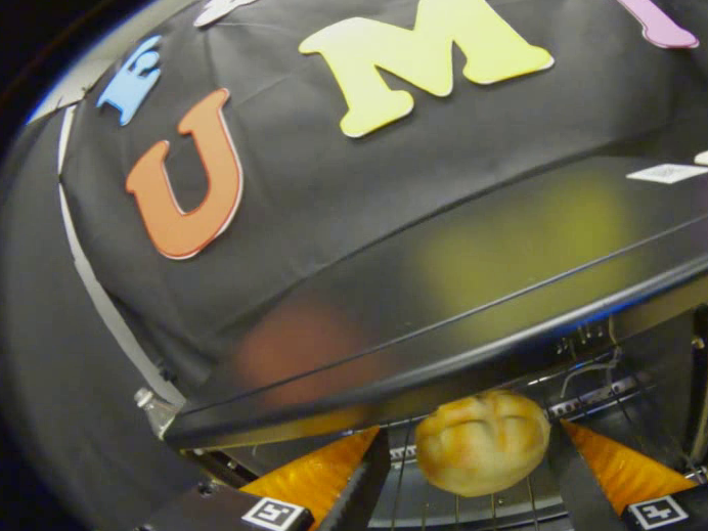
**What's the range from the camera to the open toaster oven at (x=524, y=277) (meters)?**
0.090

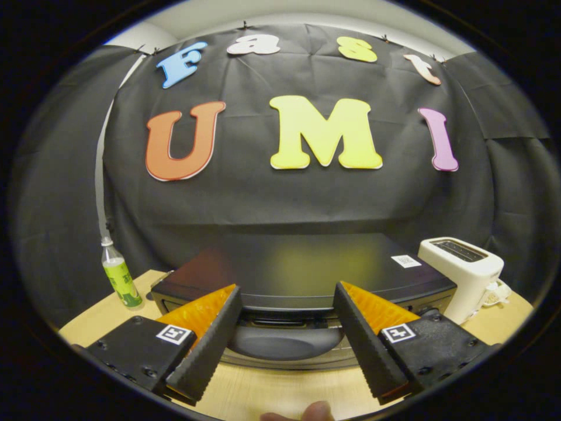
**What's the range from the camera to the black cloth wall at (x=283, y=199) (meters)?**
0.509

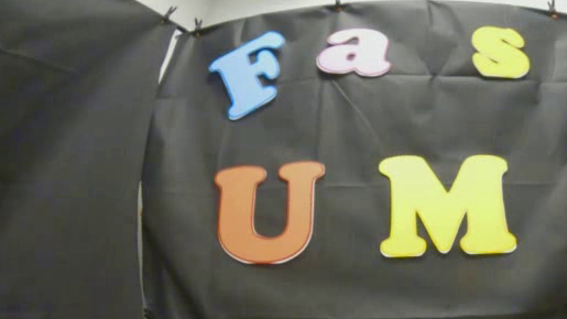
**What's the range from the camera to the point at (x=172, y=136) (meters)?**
1.118

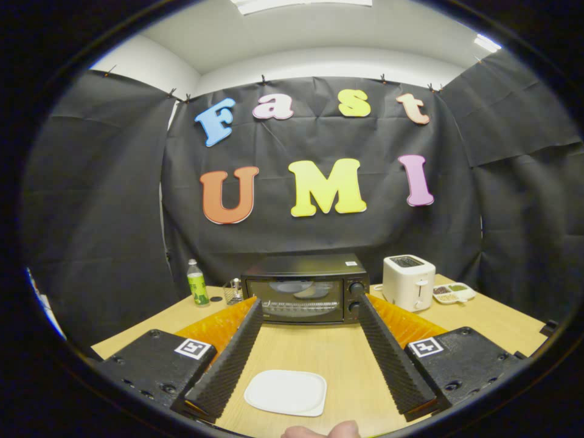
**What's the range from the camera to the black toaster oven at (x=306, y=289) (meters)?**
0.467

